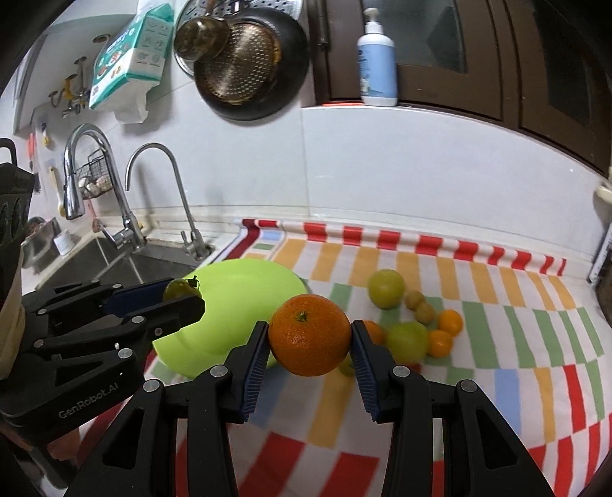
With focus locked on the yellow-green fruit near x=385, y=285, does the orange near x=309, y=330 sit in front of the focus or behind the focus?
in front of the focus
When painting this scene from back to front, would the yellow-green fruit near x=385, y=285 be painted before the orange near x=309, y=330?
yes
